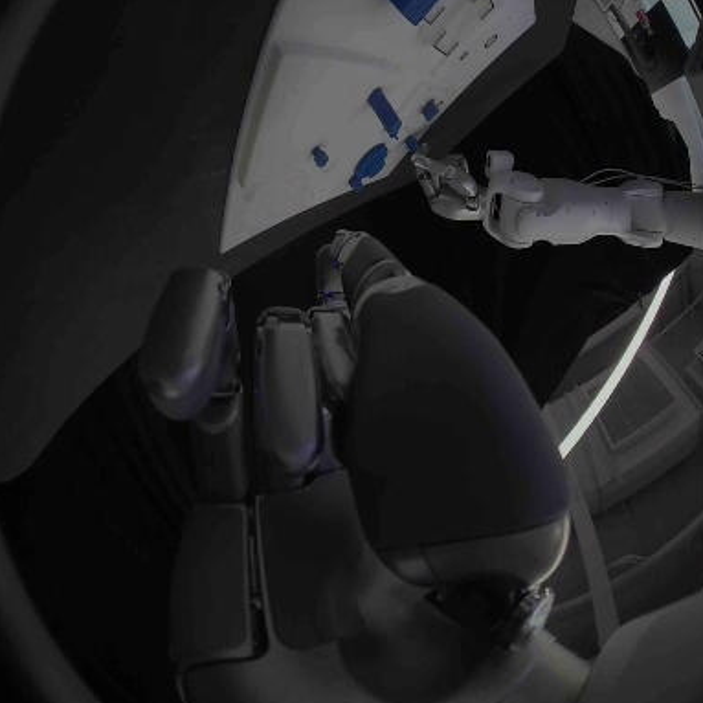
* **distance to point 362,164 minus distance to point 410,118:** 4.6 centimetres
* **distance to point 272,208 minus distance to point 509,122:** -46.0 centimetres
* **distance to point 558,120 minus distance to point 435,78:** 46.4 centimetres
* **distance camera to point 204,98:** 10.6 centimetres
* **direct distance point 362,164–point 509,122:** 96.8 centimetres
